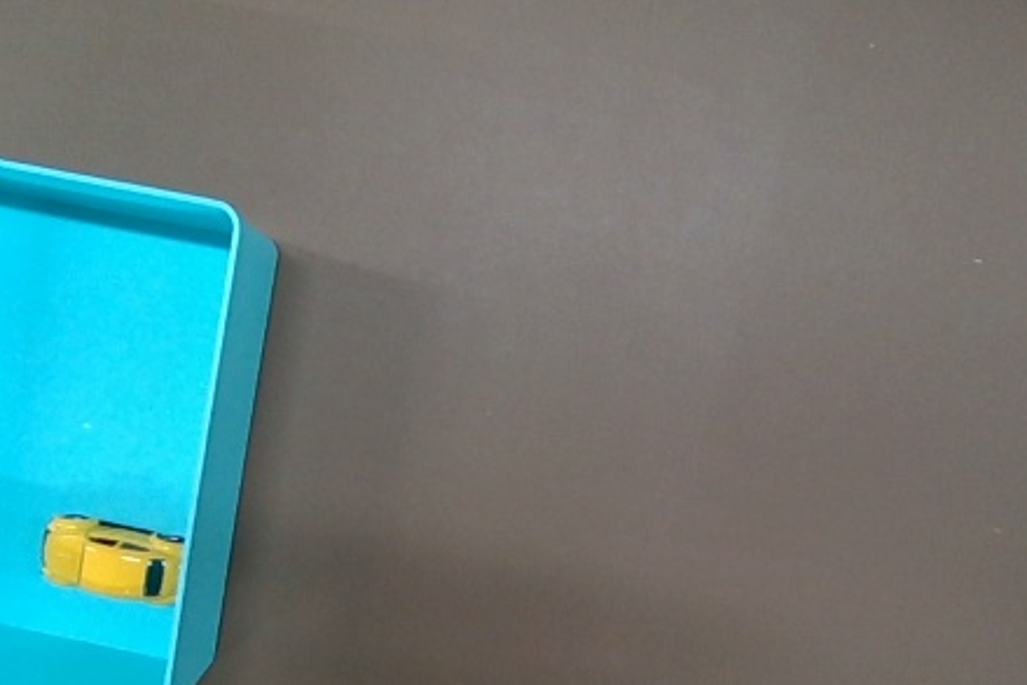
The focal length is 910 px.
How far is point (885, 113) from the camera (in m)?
0.571
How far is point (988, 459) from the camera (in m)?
0.590
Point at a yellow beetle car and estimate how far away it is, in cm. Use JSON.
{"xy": [104, 557], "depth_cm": 58.4}
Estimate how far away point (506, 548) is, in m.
0.615
